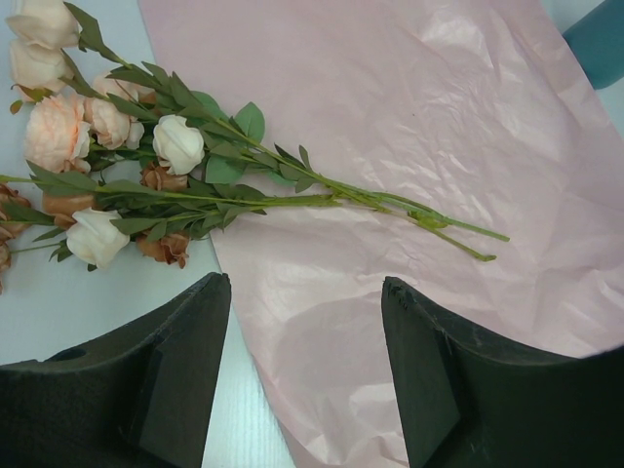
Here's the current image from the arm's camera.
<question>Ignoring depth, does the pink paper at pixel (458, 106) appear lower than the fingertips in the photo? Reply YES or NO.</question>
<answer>NO.</answer>
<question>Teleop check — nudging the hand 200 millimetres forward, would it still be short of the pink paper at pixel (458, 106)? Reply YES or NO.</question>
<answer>YES.</answer>
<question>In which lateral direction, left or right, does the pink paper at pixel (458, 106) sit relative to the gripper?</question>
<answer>Right.</answer>
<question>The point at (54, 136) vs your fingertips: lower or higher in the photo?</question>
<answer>Higher.</answer>
